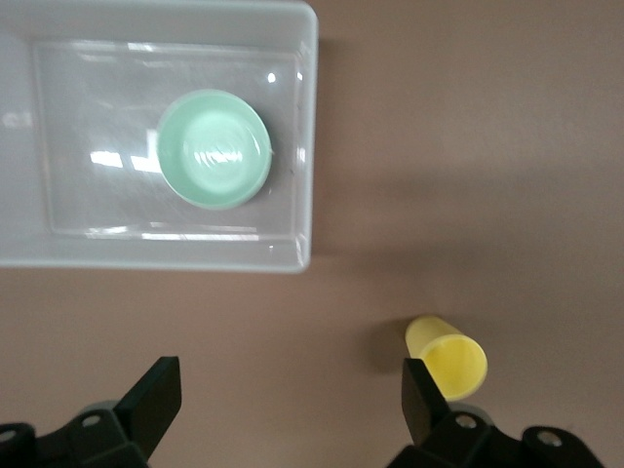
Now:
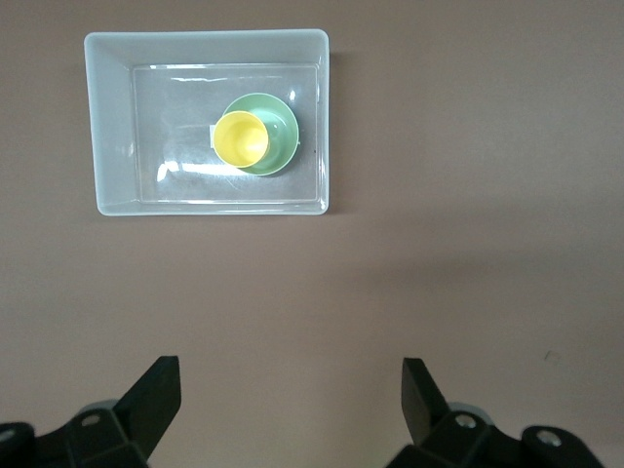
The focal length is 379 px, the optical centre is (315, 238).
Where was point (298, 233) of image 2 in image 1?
[267, 279]
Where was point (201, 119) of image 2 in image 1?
[135, 121]
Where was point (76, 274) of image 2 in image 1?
out of view
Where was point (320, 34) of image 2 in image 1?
[305, 11]
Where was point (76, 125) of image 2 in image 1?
out of view
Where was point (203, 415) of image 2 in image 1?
out of view
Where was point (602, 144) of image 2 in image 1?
out of view
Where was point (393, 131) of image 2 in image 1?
[397, 149]
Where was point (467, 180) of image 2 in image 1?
[489, 218]
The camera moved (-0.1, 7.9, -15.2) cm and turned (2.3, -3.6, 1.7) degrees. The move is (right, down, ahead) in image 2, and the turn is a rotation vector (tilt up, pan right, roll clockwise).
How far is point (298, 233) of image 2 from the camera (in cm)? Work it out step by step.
Same point in image 1: (267, 279)
Lens distortion: small
Without the rotation = (267, 279) rotated by (-2.3, 3.6, -1.7) degrees = (292, 295)
Disparity in y = 295 - 233 = 62 px
Pixels from centre = 295 - 238 = 57 px
Depth = (focal length × move down - pixels from centre × move ahead) / disparity = (379 × 7.9 - 57 × (-15.2)) / 62 = (2994.1 - (-866.4)) / 62 = 3860.5 / 62 = 62.3 cm
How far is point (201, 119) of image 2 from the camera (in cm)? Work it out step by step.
Same point in image 1: (135, 121)
Lens distortion: small
Without the rotation = (135, 121) rotated by (-2.3, 3.6, -1.7) degrees = (162, 145)
Disparity in x = 162 - 201 = -39 px
Pixels from centre = 162 - 315 = -153 px
Depth = (focal length × move right - pixels from centre × move ahead) / disparity = (379 × (-0.1) - (-153) × (-15.2)) / (-39) = (-37.9 - 2325.6) / (-39) = -2363.5 / (-39) = 60.6 cm
